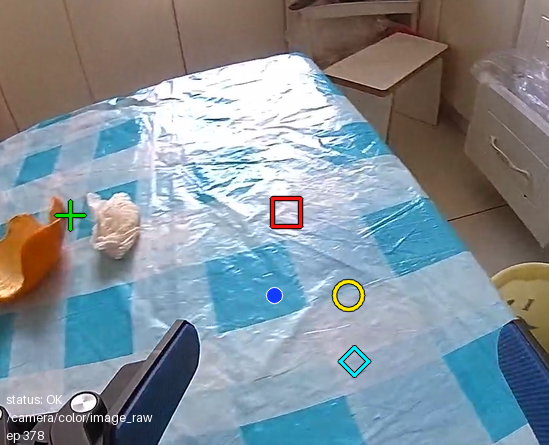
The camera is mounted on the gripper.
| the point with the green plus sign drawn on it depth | 30.7 cm |
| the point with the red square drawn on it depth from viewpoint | 27.3 cm |
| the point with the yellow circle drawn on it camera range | 21.6 cm |
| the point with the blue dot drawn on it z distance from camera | 22.6 cm |
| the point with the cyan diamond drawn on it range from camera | 18.7 cm |
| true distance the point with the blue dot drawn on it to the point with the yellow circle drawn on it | 4.4 cm |
